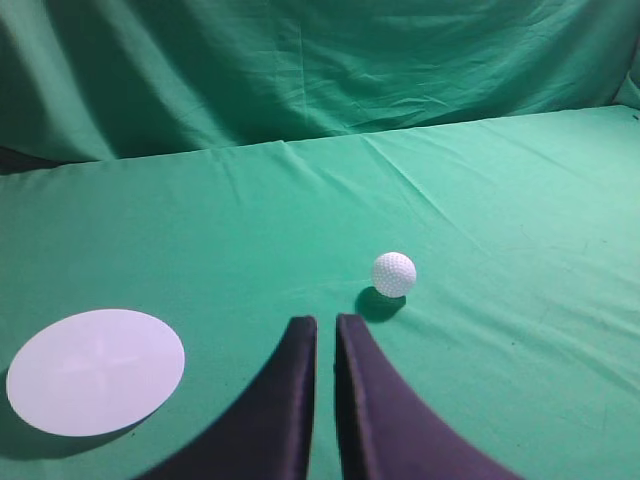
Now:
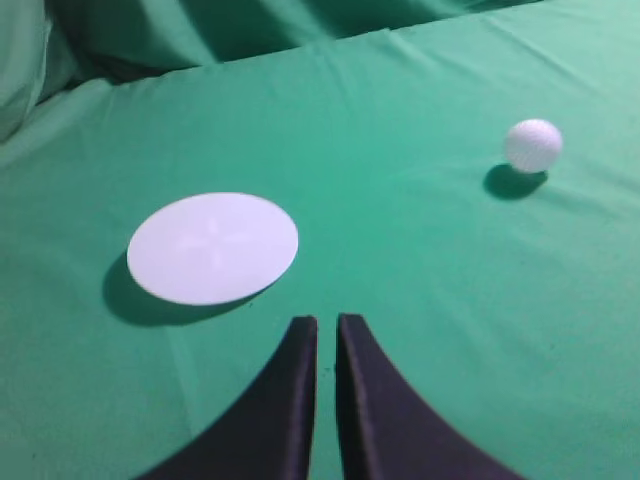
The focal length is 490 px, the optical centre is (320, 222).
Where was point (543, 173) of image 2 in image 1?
[402, 298]
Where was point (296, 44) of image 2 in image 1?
[196, 147]
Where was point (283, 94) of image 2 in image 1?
[181, 200]
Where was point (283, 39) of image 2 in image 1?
[184, 141]
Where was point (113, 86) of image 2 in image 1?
[1, 176]
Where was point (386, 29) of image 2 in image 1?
[281, 141]
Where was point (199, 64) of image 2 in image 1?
[98, 159]
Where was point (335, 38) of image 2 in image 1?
[234, 145]
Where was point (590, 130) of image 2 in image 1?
[441, 257]
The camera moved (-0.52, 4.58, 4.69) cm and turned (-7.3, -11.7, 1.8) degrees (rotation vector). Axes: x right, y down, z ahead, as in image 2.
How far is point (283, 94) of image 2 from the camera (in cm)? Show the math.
In image 1: (181, 200)
Lens distortion: small
Corrected for the turn = (181, 200) rotated by (7.3, 11.7, -1.8) degrees = (282, 141)
Parallax in y = 141 - 94 = 47 px
Pixels from centre = 141 - 222 = -81 px
Depth = (focal length × move down - pixels from centre × move ahead) / parallax = (490 × 4.58 - (-81) × 4.69) / 47 = (2244.2 - (-379.89)) / 47 = 2624.09 / 47 = 55.8 cm
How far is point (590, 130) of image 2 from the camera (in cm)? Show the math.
In image 1: (441, 257)
Lens distortion: small
Corrected for the turn = (441, 257) rotated by (7.3, 11.7, -1.8) degrees = (555, 189)
Parallax in y = 189 - 130 = 59 px
Pixels from centre = 189 - 222 = -33 px
Depth = (focal length × move down - pixels from centre × move ahead) / parallax = (490 × 4.58 - (-33) × 4.69) / 59 = (2244.2 - (-154.77)) / 59 = 2398.97 / 59 = 40.7 cm
